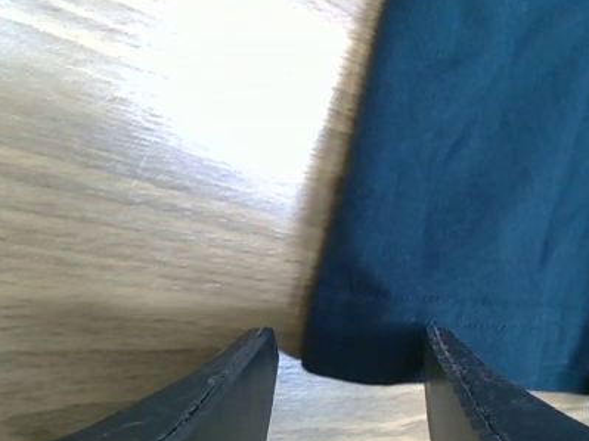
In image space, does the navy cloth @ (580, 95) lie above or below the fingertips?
above

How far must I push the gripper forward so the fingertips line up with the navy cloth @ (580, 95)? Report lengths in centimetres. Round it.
9

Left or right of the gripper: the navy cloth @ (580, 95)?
right

